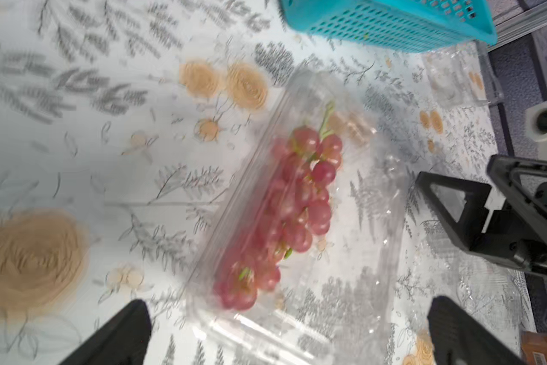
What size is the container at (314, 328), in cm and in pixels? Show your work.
Real span ≈ 25.9 cm
Edge pixels: (263, 363), (384, 136)
Apparent span = sqrt((384 - 263)^2 + (363 - 136)^2) = 257 px
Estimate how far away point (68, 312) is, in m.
0.14
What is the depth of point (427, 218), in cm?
38.3
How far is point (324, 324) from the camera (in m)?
0.24
